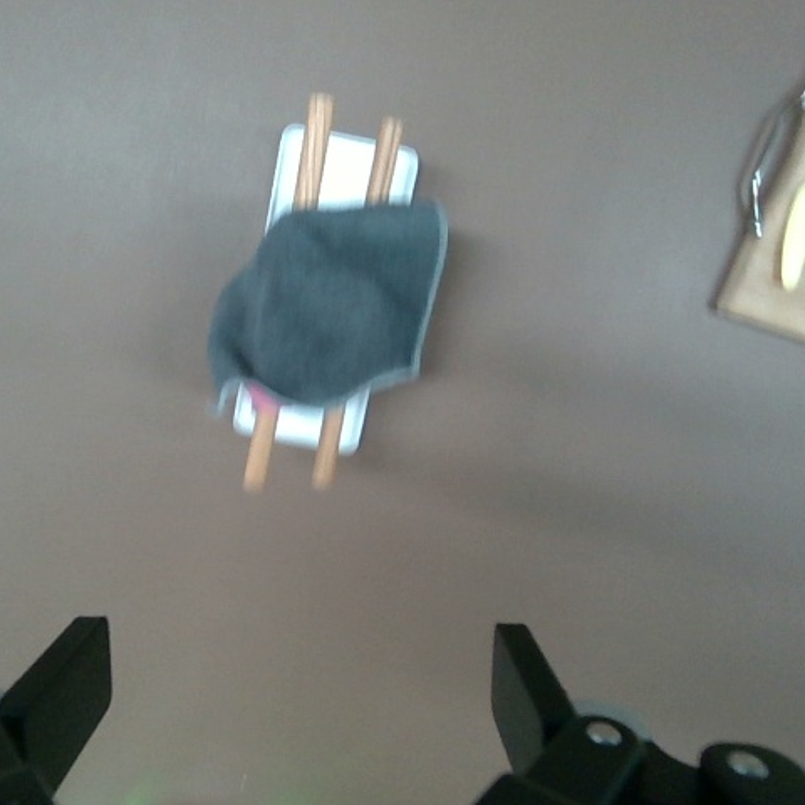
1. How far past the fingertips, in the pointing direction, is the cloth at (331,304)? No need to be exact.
10 in
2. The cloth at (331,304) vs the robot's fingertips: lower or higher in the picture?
higher
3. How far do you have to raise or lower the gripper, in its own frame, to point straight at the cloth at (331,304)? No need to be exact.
up 4 in
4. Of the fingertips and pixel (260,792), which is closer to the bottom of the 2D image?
pixel (260,792)
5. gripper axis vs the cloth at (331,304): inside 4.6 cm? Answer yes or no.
no
